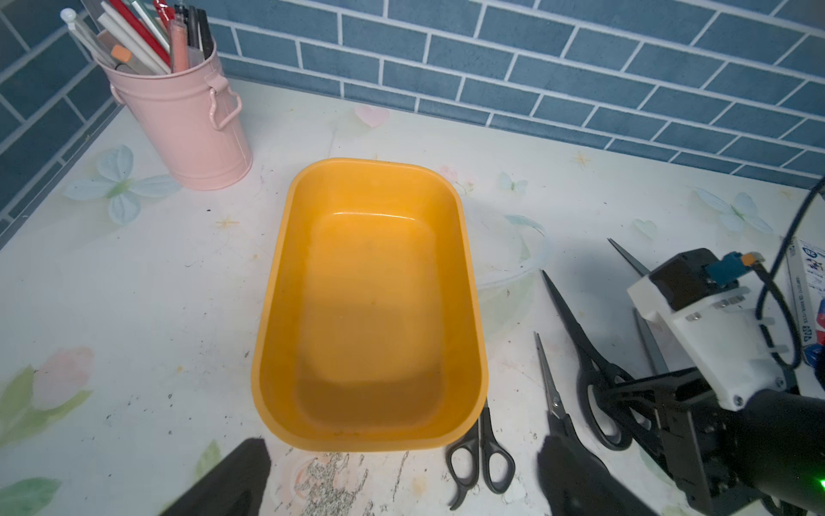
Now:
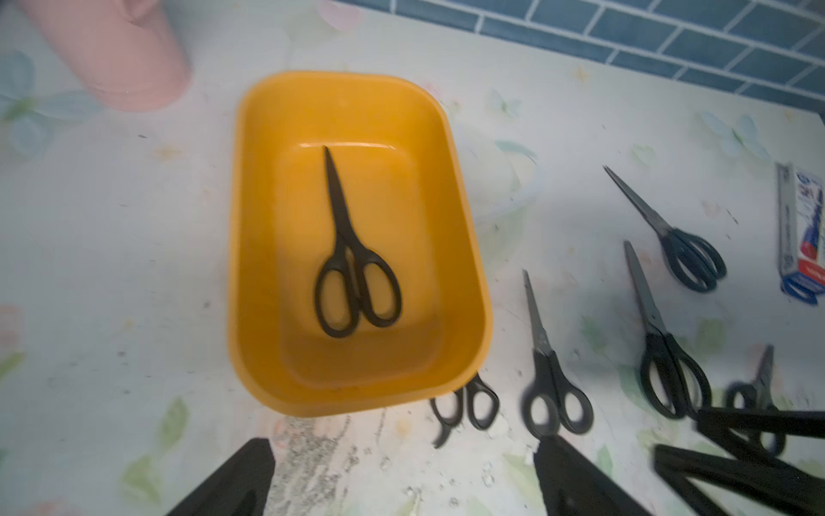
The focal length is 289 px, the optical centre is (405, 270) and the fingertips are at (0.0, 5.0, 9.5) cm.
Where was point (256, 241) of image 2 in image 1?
[287, 292]
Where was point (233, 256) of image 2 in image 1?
[267, 307]
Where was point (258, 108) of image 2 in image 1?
[304, 186]
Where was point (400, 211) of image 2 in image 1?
[416, 273]
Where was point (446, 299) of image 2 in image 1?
[450, 357]
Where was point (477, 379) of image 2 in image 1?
[491, 439]
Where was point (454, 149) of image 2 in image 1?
[467, 225]
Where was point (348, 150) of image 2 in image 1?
[375, 219]
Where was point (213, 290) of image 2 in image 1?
[252, 340]
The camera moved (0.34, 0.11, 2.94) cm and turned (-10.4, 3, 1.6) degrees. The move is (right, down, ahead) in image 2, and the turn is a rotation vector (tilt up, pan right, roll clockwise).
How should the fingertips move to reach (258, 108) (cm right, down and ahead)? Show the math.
In image 1: (304, 186)
Lens distortion: small, but non-square pixels can throw off triangulation
Depth by eye ≈ 22.2 cm
Right of the camera ≈ -11.3 cm
Down from the camera ≈ -11.7 cm
Offset = (right, down, depth) - fingertips = (-11.3, -11.7, 22.2) - (0.0, 5.0, 9.5) = (-11.3, -16.7, 12.7) cm
Between the fingers? no
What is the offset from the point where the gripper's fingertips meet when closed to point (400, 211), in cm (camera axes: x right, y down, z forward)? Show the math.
In image 1: (416, 273)
Lens distortion: small, but non-square pixels can throw off triangulation
Depth by eye ≈ 27.7 cm
Right of the camera ≈ -0.4 cm
Down from the camera ≈ -5.3 cm
Offset = (right, down, depth) - fingertips = (-0.4, -5.3, 27.7) - (0.0, 5.0, 9.5) = (-0.4, -10.3, 18.2) cm
Between the fingers? no
